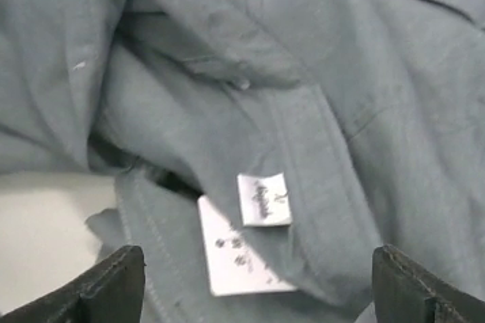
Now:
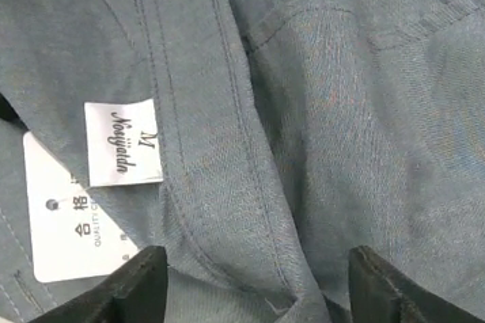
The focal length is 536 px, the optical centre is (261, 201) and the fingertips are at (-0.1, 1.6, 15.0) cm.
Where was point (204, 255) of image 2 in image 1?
[319, 274]
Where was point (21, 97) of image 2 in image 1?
[200, 170]
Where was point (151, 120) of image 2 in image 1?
[281, 186]
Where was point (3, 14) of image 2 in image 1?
[186, 117]
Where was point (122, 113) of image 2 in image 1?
[262, 182]
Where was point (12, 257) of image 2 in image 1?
[175, 291]
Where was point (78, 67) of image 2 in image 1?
[230, 151]
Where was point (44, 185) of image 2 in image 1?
[213, 229]
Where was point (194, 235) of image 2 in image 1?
[313, 259]
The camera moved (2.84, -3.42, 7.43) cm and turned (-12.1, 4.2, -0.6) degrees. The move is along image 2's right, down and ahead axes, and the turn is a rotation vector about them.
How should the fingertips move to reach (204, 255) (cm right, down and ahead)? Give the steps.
Match in image 1: (319, 274)
Lens distortion: small
Without the rotation = (319, 274) rotated by (12.1, -4.2, 0.6) degrees = (279, 161)
Disparity in y = 161 − 255 = -94 px
Pixels from centre = 161 − 201 = -40 px
Depth = (focal length × move down − pixels from centre × move ahead) / disparity = (536 × (-3.42) − (-40) × 7.43) / (-94) = (-1833.12 − (-297.2)) / (-94) = -1535.92 / (-94) = 16.3 cm
Right of the camera = (x − centre x) × depth / focal length = (204 − 261) × 16.3 / 536 = -1.7 cm
Down from the camera = (y − centre y) × depth / focal length = (255 − 201) × 16.3 / 536 = 1.6 cm
Offset = (right, down, depth) − fingertips = (-1.7, 1.6, 16.3) − (-0.1, 1.6, 15.0) = (-1.6, 0.0, 1.3) cm
Between the fingers? maybe
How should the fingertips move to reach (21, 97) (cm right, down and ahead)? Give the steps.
Match in image 1: (200, 170)
Lens distortion: small
Without the rotation = (200, 170) rotated by (12.1, -4.2, 0.6) degrees = (158, 51)
Disparity in x = 158 − 21 = 137 px
Pixels from centre = 158 − 261 = -103 px
Depth = (focal length × move right − pixels from centre × move ahead) / disparity = (536 × 2.84 − (-103) × 7.43) / 137 = (1522.24 − (-765.29)) / 137 = 2287.53 / 137 = 16.7 cm
Right of the camera = (x − centre x) × depth / focal length = (21 − 261) × 16.7 / 536 = -7.5 cm
Down from the camera = (y − centre y) × depth / focal length = (97 − 201) × 16.7 / 536 = -3.2 cm
Offset = (right, down, depth) − fingertips = (-7.5, -3.2, 16.7) − (-0.1, 1.6, 15.0) = (-7.4, -4.8, 1.7) cm
Between the fingers? no
